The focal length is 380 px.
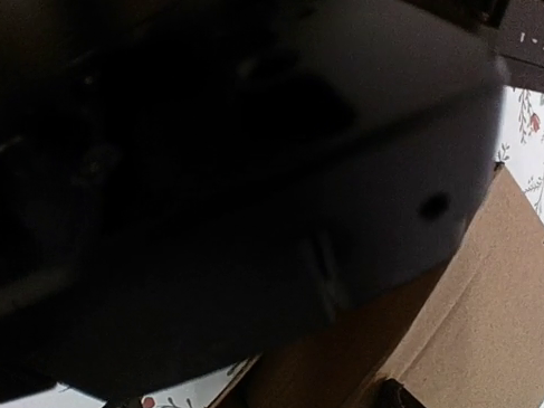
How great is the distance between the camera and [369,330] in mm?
98

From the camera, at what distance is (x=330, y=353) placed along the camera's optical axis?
102 mm

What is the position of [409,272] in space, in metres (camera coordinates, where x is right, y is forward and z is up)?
(0.012, 0.032, -0.006)

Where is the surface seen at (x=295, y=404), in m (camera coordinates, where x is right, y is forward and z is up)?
(0.007, 0.098, -0.056)

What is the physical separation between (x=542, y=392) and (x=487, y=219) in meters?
0.095

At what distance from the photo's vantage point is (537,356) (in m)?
0.114

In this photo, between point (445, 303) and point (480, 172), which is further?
point (445, 303)

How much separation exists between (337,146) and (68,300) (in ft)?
0.066

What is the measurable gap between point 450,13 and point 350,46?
62mm

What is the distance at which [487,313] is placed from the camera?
0.102 m

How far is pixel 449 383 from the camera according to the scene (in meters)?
0.099

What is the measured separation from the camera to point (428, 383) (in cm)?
9.7

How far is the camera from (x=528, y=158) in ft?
0.624

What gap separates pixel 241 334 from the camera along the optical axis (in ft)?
0.098

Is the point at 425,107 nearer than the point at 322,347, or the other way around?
the point at 425,107

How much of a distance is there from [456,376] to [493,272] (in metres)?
0.034

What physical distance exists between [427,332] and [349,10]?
0.287ft

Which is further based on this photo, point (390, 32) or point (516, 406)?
point (516, 406)

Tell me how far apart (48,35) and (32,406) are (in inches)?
5.64

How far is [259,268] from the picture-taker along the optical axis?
25 mm

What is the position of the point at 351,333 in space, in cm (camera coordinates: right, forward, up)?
(2.3, 10.2, -3.6)
